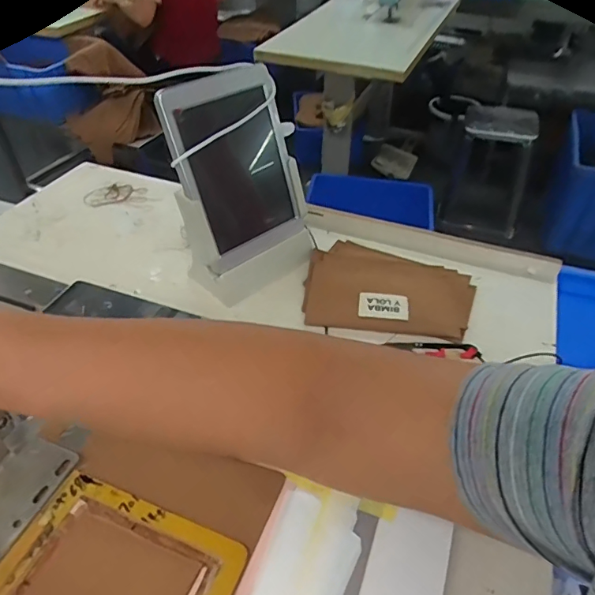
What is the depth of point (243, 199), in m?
0.534
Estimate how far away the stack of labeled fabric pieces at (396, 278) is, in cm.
62.1
